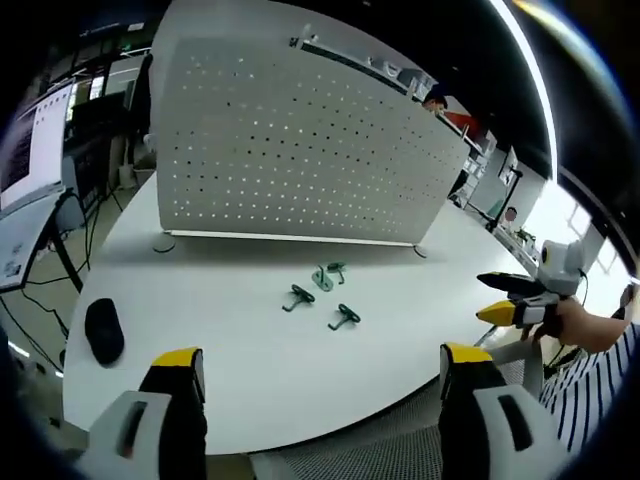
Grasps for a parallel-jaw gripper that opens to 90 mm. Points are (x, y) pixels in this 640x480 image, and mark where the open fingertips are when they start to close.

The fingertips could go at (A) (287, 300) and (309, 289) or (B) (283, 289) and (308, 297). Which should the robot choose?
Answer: A

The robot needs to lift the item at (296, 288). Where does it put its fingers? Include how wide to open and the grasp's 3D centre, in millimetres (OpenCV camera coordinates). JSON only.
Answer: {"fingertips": [[286, 287], [317, 304]], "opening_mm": 60, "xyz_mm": [-31, 78, 345]}

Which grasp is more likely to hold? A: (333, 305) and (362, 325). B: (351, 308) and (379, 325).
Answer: A

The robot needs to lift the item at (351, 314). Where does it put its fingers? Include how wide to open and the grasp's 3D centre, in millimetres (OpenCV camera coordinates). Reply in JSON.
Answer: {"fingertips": [[340, 325], [353, 307]], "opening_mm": 50, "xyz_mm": [44, 112, 340]}

